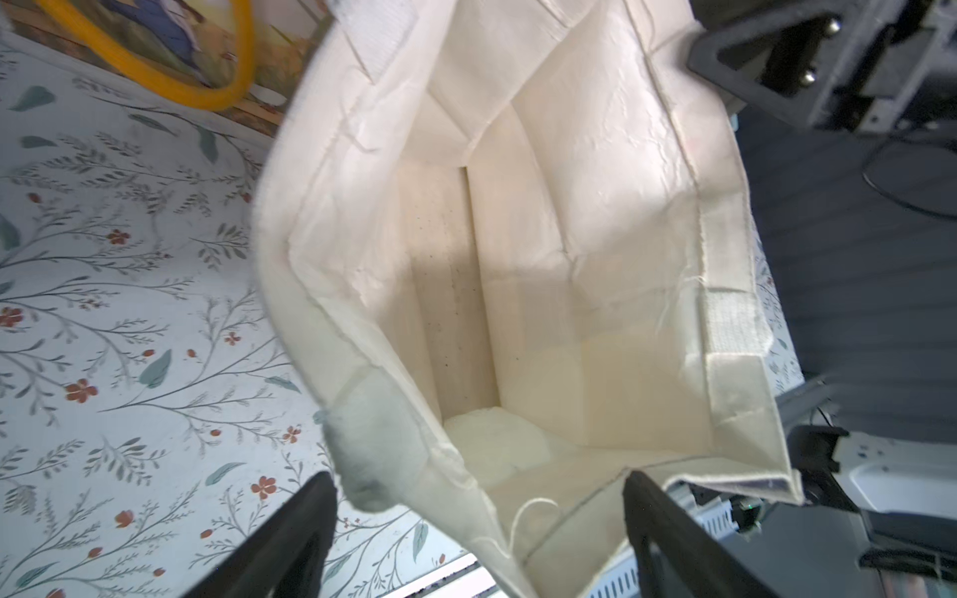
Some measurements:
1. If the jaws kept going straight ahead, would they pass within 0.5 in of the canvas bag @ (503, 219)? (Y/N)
N
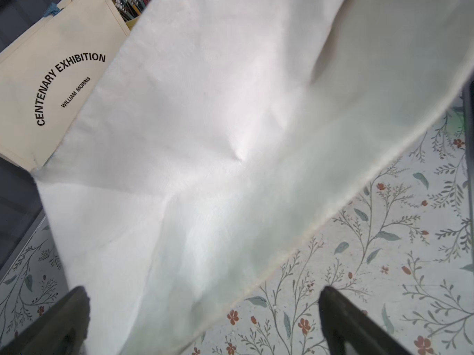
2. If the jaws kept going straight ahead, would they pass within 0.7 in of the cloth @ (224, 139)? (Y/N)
N
